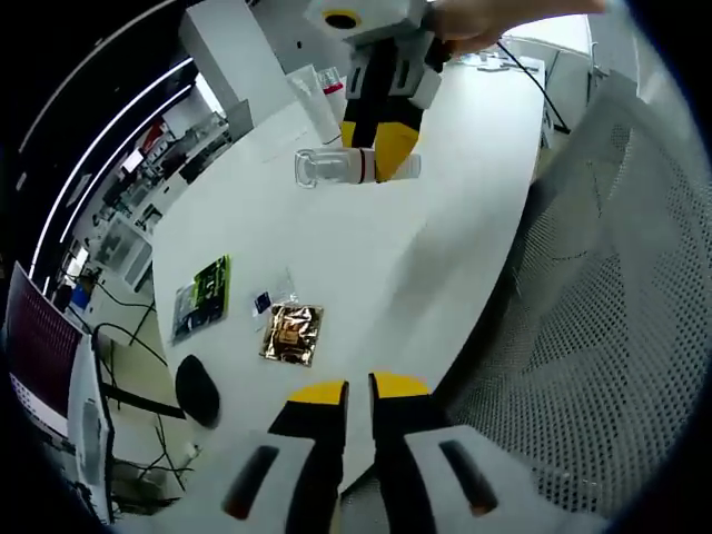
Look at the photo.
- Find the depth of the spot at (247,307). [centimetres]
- 27.4 cm.
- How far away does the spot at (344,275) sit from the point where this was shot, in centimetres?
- 25.3 cm.
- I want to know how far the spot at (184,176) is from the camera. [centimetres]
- 178.3 cm.
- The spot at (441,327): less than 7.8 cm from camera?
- Nope.
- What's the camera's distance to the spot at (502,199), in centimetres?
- 23.9 cm.
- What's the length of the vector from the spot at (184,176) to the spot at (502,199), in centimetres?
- 265.6 cm.
